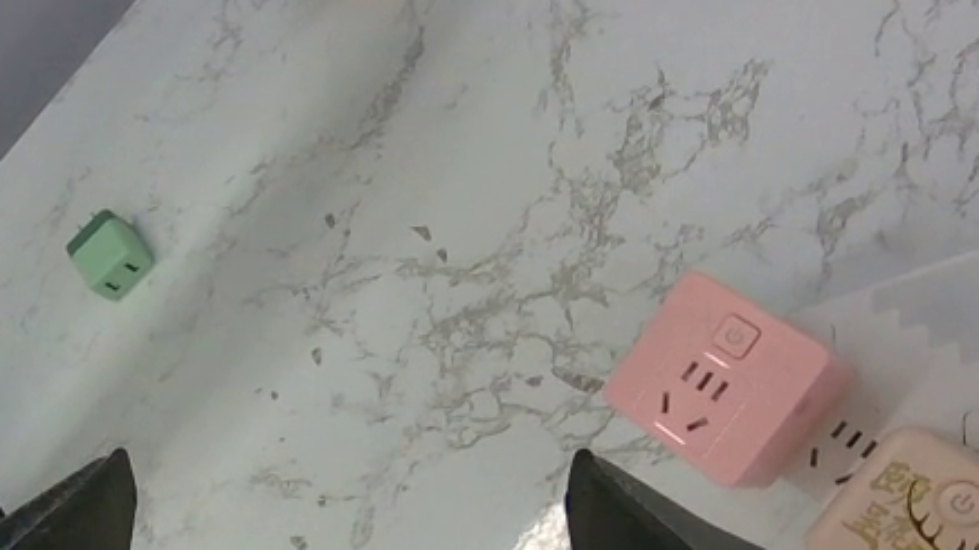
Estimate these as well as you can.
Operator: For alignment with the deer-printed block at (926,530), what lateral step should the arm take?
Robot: right by 6.9 inches
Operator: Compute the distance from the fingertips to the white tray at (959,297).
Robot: approximately 11.4 inches
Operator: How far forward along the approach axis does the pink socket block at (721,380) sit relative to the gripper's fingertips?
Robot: approximately 4.4 inches
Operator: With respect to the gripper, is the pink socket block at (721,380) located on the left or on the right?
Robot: right
